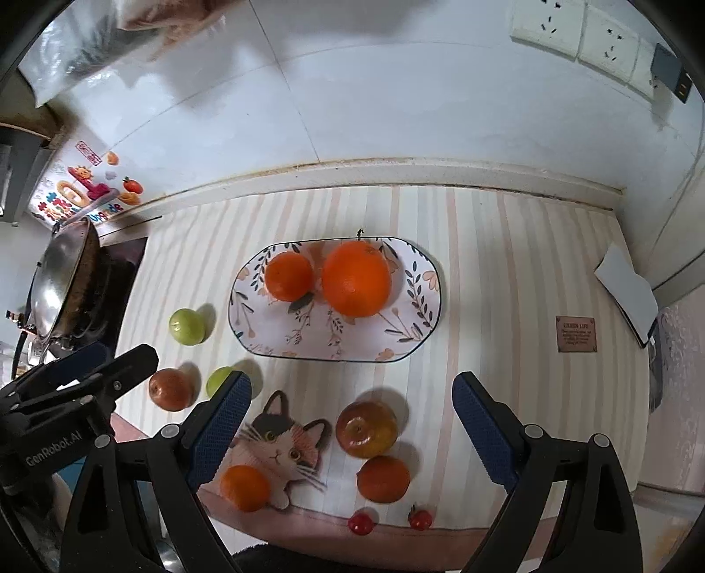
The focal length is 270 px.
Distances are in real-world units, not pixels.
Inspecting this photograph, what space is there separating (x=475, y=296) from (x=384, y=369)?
14.7cm

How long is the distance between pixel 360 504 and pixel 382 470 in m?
0.079

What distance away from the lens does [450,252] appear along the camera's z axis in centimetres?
35.0

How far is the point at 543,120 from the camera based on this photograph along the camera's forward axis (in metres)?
0.234

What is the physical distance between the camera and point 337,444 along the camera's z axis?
294 mm

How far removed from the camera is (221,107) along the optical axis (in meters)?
0.285

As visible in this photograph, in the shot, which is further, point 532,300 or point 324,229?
point 324,229

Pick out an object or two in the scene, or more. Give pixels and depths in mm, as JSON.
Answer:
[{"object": "red-yellow apple", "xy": [367, 428], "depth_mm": 245}, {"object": "striped mat", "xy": [507, 265], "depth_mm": 327}, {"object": "brown label", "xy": [576, 334], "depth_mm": 273}]

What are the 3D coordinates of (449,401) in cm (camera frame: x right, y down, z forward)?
(11.4, 11.8, 28.6)

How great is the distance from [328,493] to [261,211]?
44.9 cm

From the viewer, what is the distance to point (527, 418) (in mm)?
256

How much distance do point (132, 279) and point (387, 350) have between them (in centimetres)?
57.4

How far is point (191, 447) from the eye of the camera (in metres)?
0.063

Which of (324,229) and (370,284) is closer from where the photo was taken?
(370,284)

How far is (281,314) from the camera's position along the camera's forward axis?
35.9 cm

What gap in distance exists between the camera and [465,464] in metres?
0.255

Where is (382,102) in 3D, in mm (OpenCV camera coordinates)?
(40, -250, 278)

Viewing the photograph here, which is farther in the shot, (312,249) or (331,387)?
(312,249)
